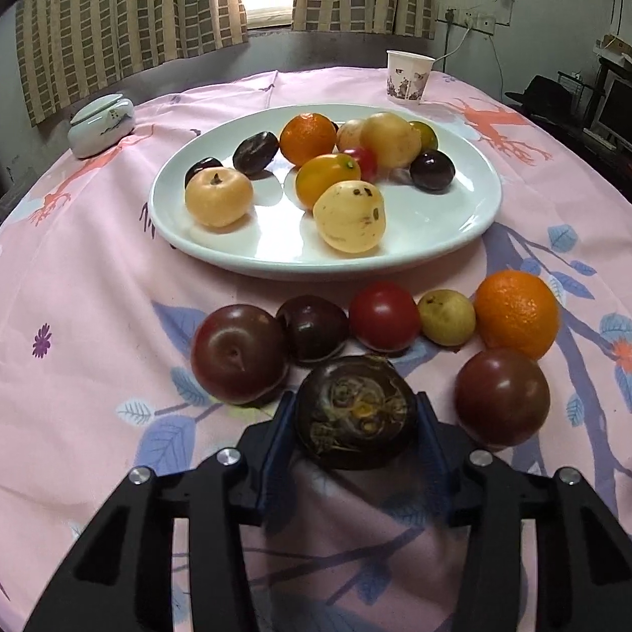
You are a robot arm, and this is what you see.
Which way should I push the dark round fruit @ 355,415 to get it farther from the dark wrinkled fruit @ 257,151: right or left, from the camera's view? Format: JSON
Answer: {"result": "right"}
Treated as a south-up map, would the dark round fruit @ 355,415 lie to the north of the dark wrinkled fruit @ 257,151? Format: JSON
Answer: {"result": "yes"}
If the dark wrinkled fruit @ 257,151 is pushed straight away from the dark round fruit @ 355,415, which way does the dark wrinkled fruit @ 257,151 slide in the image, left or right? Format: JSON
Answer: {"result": "left"}
